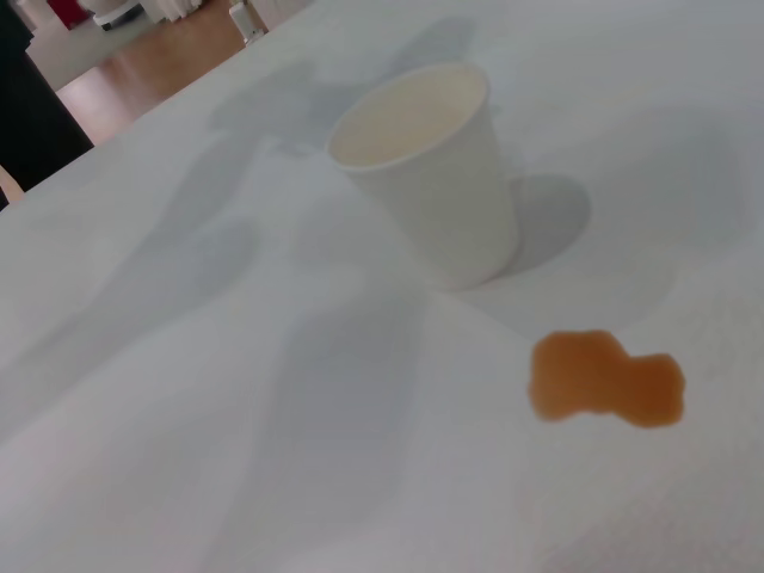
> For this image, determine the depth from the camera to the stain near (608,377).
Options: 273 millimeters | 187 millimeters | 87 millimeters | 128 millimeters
273 millimeters
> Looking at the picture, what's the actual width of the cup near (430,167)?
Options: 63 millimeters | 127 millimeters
63 millimeters
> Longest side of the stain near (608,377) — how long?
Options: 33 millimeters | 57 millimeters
57 millimeters
